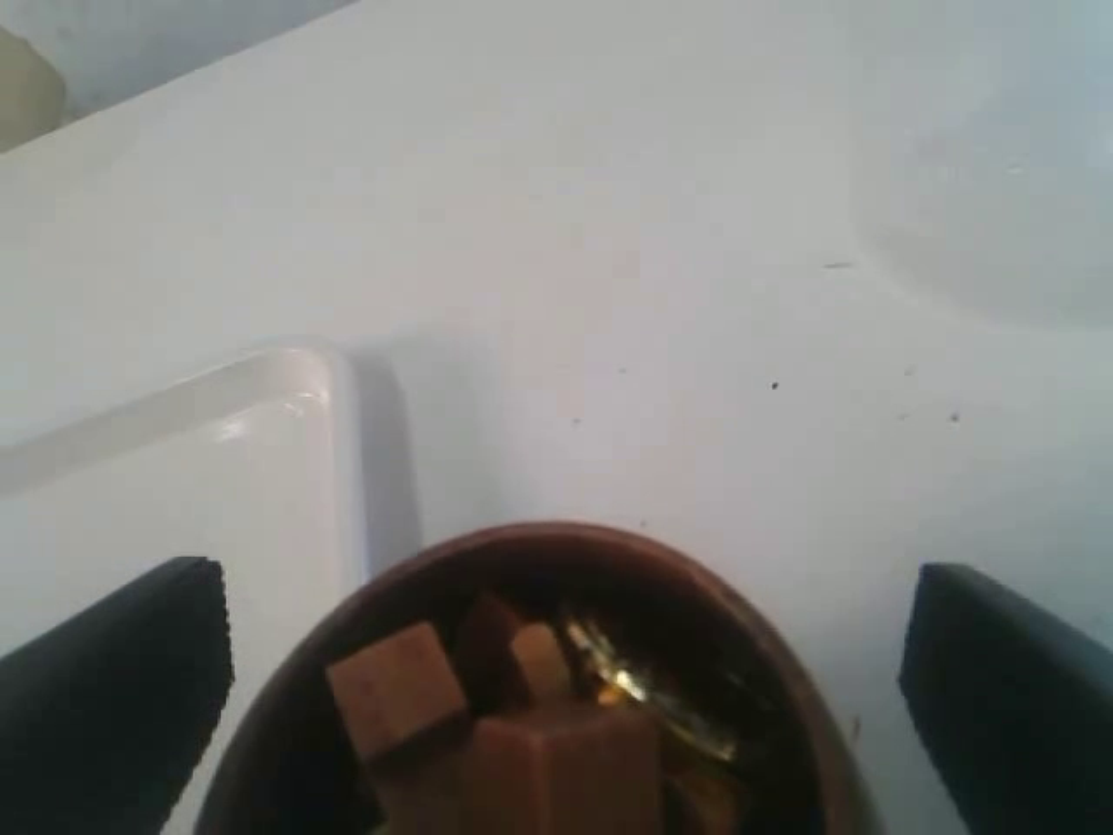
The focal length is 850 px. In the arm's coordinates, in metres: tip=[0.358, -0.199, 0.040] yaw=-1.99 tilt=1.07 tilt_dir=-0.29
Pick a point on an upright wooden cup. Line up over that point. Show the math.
Upright wooden cup: at (557, 564)
Going straight down, the gripper lands at: (566, 607)
Offset right in the image ≈ 0.003 m
Offset up in the image ≈ -0.002 m
Image right, in the arm's axes = (cos(yaw), sin(yaw)) = (cos(-1.99), sin(-1.99)) = (-0.407, -0.913)
Image up, in the arm's axes = (-sin(yaw), cos(yaw)) = (0.913, -0.407)
Move = offset right × image right + offset up × image up = 0.003 × (-0.407, -0.913) + (-0.002) × (0.913, -0.407) = (-0.003, -0.002) m
Goal = tip + move = (0.358, -0.199) + (-0.003, -0.002) = (0.355, -0.201) m
Distance to move = √((-0.003)² + (-0.002)²) = 0.004 m
Lined up to begin with (within 0.02 m)? 0.004 < 0.02, so yes
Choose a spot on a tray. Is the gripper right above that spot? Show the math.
Tray: at (326, 374)
Going straight down, the gripper lands at: (566, 607)
Offset right in the image ≈ -0.083 m
Offset up in the image ≈ 0.107 m
Image right, in the arm's axes = (cos(yaw), sin(yaw)) = (cos(-1.99), sin(-1.99)) = (-0.407, -0.913)
Image up, in the arm's axes = (-sin(yaw), cos(yaw)) = (0.913, -0.407)
Move = offset right × image right + offset up × image up = -0.083 × (-0.407, -0.913) + 0.107 × (0.913, -0.407) = (0.131, 0.032) m
Goal = tip + move = (0.358, -0.199) + (0.131, 0.032) = (0.489, -0.167) m
Distance to move = √(0.131² + 0.032²) = 0.135 m
Lined up (within 0.02 m)? 0.135 ≥ 0.02, so no
